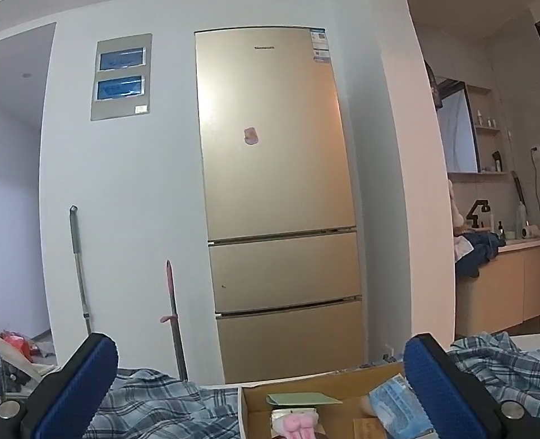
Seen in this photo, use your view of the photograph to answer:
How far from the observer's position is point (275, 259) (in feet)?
3.832

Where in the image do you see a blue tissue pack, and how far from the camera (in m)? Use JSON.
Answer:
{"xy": [400, 408], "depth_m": 0.284}

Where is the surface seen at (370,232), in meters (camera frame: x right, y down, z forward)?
(0.505, 0.064, 1.685)

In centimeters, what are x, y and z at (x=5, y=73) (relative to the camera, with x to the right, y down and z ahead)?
(-213.7, -122.5, 201.2)

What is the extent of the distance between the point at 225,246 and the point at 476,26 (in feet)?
7.540

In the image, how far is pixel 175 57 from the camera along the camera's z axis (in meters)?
1.688

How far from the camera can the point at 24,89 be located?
236.2 centimetres

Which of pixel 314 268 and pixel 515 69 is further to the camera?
pixel 515 69

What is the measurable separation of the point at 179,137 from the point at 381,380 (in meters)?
1.520

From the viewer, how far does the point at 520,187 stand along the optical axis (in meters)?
1.866

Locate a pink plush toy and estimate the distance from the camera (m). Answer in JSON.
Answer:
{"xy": [293, 425], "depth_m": 0.285}

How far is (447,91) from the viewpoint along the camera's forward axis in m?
1.938

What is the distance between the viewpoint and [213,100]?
117.9 centimetres

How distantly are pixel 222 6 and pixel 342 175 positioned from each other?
133.5 cm

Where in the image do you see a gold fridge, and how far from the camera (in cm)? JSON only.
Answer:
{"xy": [278, 205], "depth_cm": 118.3}

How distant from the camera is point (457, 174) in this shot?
1.823 m

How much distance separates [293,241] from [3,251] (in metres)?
3.003

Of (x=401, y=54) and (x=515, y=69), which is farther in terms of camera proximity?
(x=515, y=69)

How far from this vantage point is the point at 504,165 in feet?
6.234

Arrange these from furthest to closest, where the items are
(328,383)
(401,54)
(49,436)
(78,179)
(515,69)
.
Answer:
(515,69) > (78,179) > (401,54) > (328,383) > (49,436)
